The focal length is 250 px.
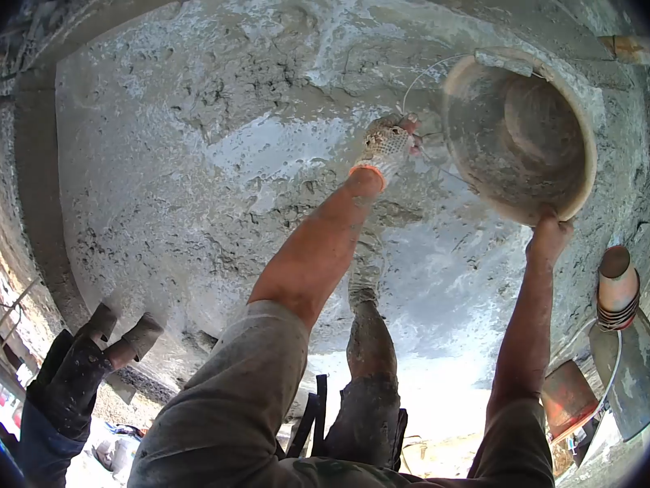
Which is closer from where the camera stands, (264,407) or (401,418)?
(264,407)

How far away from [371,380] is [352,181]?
319 millimetres

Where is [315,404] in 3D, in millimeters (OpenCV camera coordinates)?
(-18, 306, 406)

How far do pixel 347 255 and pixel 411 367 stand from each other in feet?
3.01

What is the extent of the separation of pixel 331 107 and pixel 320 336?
2.371ft

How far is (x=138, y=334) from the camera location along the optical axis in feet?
2.32

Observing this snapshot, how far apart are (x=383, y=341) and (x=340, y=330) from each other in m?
0.37

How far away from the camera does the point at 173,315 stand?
820mm

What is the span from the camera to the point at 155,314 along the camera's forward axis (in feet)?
2.72

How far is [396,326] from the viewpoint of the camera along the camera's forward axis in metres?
0.81

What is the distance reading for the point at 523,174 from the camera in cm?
36.7

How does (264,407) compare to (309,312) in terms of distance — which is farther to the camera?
(309,312)

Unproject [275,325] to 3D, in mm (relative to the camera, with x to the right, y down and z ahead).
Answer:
(-43, 71, 208)

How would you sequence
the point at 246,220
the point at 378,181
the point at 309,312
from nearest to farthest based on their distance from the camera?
1. the point at 309,312
2. the point at 378,181
3. the point at 246,220

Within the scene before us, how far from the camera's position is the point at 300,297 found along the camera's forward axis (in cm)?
25.8

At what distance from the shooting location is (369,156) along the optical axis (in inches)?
12.66

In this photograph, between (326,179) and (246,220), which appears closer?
(326,179)

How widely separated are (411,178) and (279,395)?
535mm

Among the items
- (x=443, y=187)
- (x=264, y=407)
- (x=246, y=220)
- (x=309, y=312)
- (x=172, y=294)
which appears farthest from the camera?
(x=172, y=294)

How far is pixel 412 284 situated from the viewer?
0.71 metres

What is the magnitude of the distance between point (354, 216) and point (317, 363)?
0.87 meters

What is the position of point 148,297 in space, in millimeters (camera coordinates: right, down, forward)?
(-687, 212, 783)

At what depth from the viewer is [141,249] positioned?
2.219 feet
